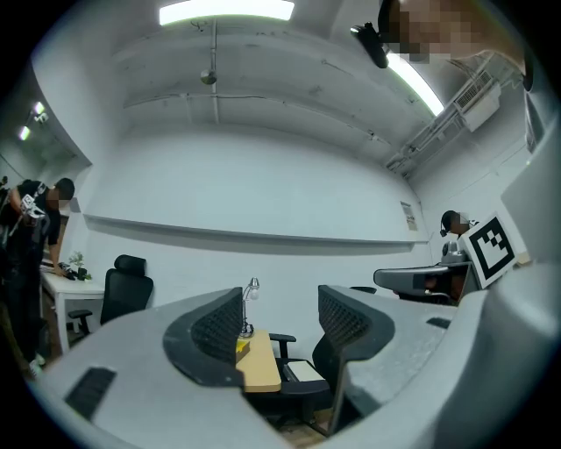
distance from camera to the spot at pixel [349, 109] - 1.6 meters
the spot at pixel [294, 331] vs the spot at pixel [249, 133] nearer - The spot at pixel [294, 331]
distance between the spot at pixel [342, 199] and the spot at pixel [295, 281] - 1.1 meters
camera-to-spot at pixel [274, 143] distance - 1.6 meters
